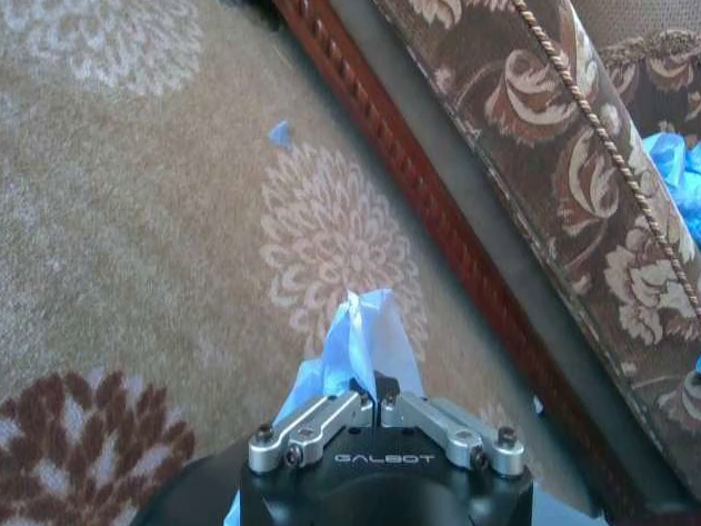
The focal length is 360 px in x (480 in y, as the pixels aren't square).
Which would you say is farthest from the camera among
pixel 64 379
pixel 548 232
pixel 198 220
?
pixel 548 232

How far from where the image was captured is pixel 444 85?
619mm

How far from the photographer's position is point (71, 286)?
1.296 ft

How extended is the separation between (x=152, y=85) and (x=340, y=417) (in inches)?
22.10

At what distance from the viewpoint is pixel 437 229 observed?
0.820 meters

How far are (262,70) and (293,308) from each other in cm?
40.3

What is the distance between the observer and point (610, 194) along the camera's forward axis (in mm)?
619

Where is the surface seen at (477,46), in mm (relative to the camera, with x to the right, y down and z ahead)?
(206, -264, 584)

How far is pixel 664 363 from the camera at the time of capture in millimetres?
702

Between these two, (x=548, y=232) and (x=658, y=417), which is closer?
(x=548, y=232)

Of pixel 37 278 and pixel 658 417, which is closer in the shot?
pixel 37 278

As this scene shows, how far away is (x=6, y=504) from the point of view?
30.9 centimetres

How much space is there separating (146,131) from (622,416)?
1.103 metres

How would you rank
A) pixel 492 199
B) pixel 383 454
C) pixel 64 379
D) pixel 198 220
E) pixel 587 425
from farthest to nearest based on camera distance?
pixel 587 425
pixel 492 199
pixel 198 220
pixel 64 379
pixel 383 454

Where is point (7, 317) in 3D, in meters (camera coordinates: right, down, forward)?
(-0.330, 0.039, 0.351)

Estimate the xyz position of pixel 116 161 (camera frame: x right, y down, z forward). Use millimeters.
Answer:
(-307, -99, 477)

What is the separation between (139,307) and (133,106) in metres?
0.233

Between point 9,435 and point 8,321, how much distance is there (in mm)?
81

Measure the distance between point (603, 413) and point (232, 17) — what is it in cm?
110.8

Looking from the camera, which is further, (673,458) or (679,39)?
(679,39)

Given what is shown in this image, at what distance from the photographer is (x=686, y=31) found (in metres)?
1.035

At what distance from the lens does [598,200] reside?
0.626 metres

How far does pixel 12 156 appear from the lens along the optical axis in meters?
0.399
